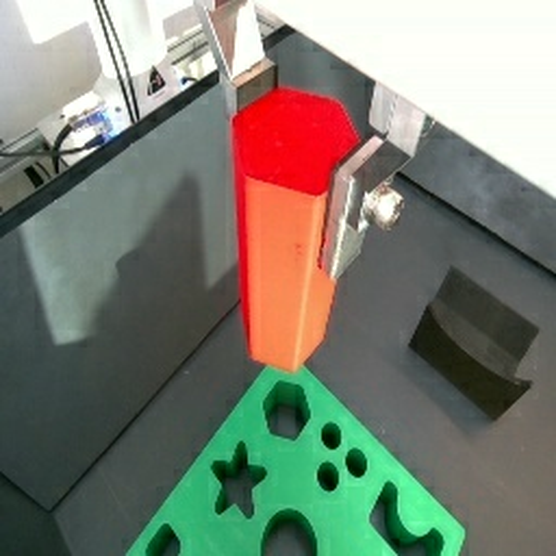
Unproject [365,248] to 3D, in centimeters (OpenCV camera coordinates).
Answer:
(15.2, -3.8, 54.8)

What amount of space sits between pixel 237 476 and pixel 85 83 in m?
0.848

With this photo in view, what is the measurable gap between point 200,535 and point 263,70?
31.3cm

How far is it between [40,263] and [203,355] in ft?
0.678

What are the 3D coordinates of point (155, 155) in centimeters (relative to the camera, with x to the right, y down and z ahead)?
(-14.7, -11.9, 42.9)

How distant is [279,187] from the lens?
0.113 m

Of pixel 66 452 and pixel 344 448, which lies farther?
pixel 66 452

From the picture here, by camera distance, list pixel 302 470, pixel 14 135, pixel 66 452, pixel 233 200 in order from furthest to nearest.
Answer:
pixel 14 135, pixel 233 200, pixel 66 452, pixel 302 470

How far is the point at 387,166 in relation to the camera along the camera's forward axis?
10.3 centimetres

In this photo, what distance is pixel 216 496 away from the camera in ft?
1.099

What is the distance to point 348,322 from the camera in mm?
484

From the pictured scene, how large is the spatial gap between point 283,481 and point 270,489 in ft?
0.048

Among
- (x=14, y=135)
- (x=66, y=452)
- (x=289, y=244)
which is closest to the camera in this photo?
(x=289, y=244)

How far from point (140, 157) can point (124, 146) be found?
0.041 meters

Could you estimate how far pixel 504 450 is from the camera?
0.399m

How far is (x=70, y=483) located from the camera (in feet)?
1.257

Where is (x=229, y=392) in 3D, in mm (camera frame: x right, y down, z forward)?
(-55, 108, 439)

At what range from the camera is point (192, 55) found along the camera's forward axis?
91.6 cm

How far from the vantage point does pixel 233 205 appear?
48.7 centimetres

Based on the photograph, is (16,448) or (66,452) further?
(66,452)

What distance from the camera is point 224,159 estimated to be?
0.479 meters

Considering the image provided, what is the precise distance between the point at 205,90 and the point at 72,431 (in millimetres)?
378
